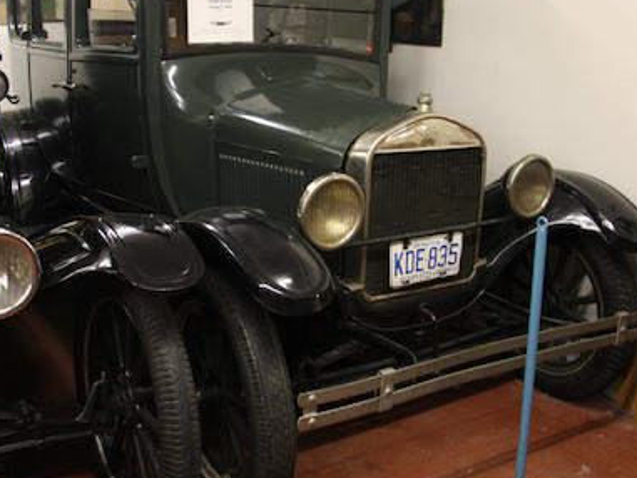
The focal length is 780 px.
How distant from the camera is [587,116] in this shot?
332 centimetres

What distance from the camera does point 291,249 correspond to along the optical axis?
2257 millimetres

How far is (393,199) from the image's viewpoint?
2598 mm

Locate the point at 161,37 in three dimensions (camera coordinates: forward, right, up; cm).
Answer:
(293, -60, 76)

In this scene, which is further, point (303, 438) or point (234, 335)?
point (303, 438)

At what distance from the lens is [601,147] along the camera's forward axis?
130 inches

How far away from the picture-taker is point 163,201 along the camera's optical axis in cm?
317

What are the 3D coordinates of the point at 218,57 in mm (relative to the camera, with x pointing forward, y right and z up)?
(3051, -395, 715)

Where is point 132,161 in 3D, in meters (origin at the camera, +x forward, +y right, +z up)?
(3.19, -0.76, 0.32)

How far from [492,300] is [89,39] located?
2060 millimetres

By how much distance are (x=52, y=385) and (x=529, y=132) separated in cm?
235

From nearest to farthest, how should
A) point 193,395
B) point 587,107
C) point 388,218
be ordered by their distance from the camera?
point 193,395 < point 388,218 < point 587,107

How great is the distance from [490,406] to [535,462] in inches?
16.6

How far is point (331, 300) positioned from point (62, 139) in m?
1.98

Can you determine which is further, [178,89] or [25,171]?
[25,171]

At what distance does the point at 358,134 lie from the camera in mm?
2594

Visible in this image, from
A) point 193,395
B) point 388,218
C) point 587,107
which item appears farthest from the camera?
point 587,107

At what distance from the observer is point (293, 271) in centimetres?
218

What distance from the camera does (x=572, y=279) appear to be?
132 inches

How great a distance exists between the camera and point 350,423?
3.13 m

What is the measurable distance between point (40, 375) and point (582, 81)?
102 inches

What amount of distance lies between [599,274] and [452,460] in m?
0.94

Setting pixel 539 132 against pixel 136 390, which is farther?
pixel 539 132
